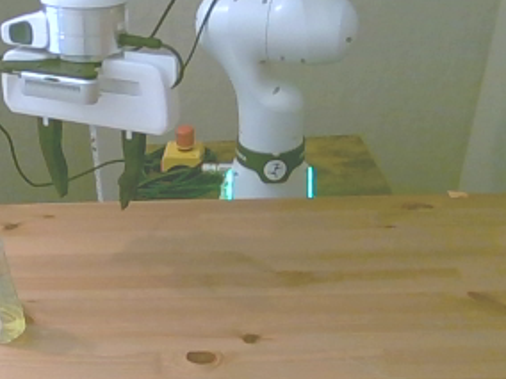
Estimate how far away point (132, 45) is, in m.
0.70
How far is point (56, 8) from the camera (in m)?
0.68
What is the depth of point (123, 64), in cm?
70.0
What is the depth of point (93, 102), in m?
0.73
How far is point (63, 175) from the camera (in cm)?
82.6
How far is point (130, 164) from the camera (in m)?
0.76
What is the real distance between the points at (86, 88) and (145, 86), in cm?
6.9
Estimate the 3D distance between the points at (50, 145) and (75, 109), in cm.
6.4
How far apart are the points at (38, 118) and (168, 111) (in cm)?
16.1
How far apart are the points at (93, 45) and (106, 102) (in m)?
0.06
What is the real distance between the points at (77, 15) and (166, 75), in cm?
10.4
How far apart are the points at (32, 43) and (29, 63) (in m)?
0.04
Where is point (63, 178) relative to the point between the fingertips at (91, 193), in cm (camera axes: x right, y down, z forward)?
-3.5, -1.8, 1.2
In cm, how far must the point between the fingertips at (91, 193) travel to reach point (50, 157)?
6.2
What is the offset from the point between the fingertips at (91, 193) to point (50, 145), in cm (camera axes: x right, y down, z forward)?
-4.4, -5.2, -2.3
